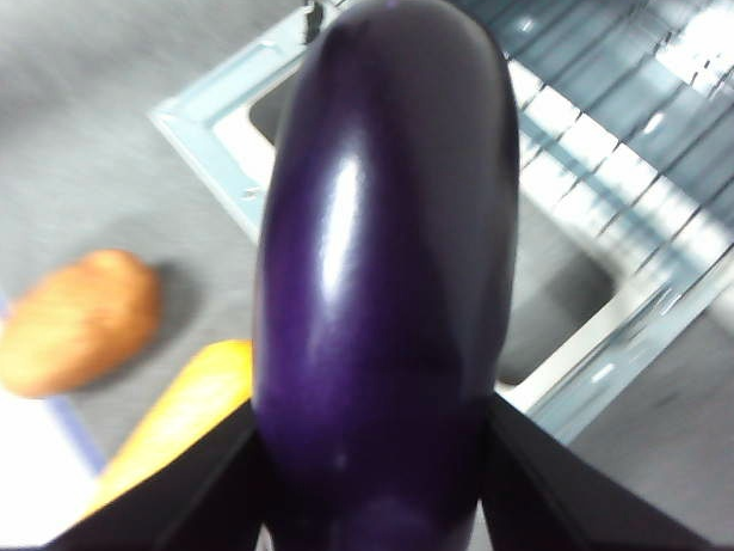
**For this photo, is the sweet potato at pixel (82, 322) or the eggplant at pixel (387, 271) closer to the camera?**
The eggplant.

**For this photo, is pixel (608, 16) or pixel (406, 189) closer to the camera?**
Pixel (406, 189).

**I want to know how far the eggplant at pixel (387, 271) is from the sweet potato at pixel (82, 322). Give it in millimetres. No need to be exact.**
253 mm.

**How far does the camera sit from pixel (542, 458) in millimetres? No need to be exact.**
86 mm.

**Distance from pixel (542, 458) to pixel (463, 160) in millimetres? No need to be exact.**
48 mm.

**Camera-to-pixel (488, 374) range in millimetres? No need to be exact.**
93 mm.

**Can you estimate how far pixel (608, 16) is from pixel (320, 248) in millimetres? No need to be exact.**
331 mm.

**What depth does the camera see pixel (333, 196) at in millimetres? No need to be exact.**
78 mm.

